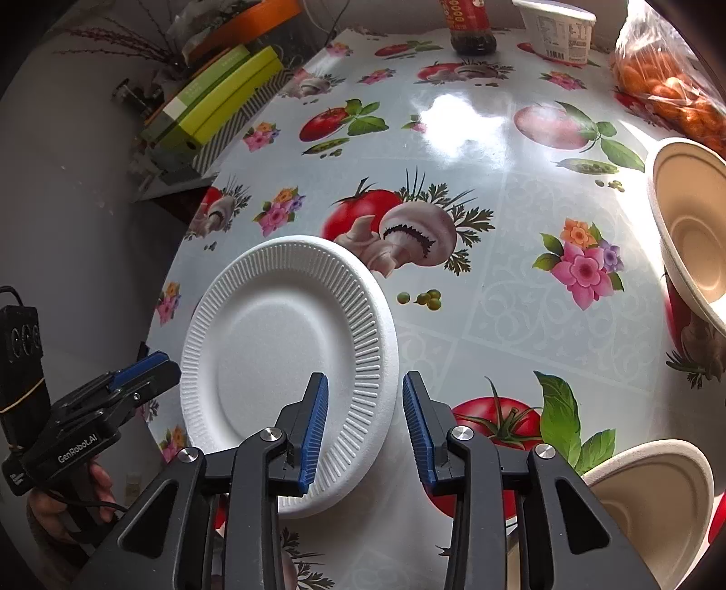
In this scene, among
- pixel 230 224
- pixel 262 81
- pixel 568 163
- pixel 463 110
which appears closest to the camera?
pixel 568 163

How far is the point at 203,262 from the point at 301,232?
14.0cm

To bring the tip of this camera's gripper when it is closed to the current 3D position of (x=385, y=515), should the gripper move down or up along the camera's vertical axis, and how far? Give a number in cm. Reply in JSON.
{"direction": "down", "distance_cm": 7.3}

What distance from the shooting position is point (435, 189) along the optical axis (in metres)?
0.178

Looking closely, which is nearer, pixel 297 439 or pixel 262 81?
pixel 297 439

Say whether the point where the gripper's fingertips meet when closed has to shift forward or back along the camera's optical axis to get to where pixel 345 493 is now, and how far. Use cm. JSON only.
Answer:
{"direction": "back", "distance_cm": 1.9}

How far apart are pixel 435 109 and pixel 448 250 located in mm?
167

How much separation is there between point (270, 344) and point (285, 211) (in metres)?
0.130

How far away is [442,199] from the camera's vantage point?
0.567 ft

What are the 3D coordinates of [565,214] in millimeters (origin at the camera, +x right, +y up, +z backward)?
(126, 58, -133)

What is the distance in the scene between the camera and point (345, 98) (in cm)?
28.5

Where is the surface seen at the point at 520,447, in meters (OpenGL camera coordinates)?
(0.076, -0.067, -0.107)

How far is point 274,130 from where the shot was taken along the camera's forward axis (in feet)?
1.040

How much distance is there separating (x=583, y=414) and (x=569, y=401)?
0.011 meters

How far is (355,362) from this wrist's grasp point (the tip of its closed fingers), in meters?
0.012

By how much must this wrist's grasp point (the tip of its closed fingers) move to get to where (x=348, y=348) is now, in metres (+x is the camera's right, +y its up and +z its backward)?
(-0.008, 0.016, -0.010)

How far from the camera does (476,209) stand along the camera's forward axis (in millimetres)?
160

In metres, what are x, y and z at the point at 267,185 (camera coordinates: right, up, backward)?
(-0.103, 0.133, -0.269)

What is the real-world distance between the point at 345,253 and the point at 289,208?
0.120 m

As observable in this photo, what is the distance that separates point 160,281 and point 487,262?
1161 mm

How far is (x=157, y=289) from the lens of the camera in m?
0.895

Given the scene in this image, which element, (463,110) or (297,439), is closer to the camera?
(297,439)

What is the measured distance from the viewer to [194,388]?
17.7 cm

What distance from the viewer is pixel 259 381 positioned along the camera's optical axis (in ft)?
0.541

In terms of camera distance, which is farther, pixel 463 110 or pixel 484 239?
pixel 463 110

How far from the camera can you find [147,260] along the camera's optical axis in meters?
0.831

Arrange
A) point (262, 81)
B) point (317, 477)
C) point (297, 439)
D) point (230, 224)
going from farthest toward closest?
point (262, 81) → point (230, 224) → point (317, 477) → point (297, 439)
